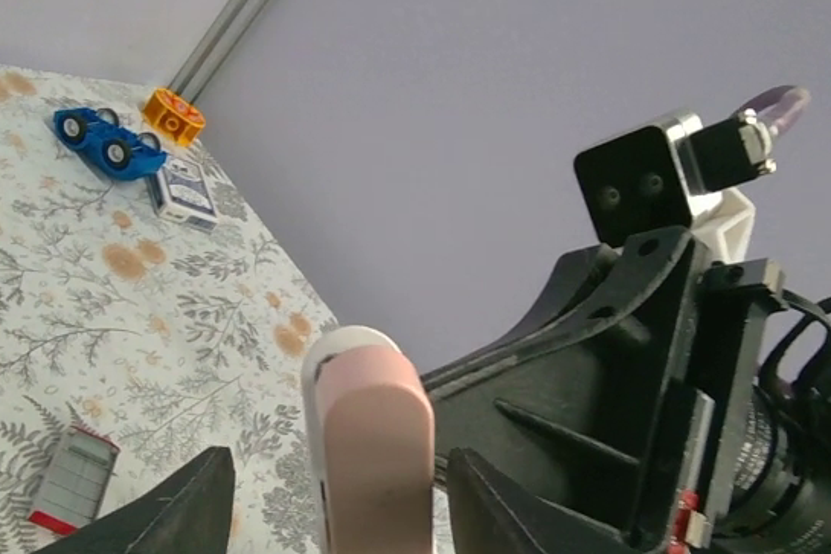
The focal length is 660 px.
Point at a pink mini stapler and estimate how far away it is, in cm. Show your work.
Location: (369, 415)
Edges: (311, 468), (433, 454)
Size in the image = sqrt((433 - 311)^2 + (468 - 454)^2) = 123 px
Real size: about 2.5 cm
Distance from the camera = focal length * real size / size in the image = 660 * 2.5 / 123 = 13.4 cm
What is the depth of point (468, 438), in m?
0.175
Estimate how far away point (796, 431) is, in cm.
23.0
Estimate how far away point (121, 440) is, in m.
0.458
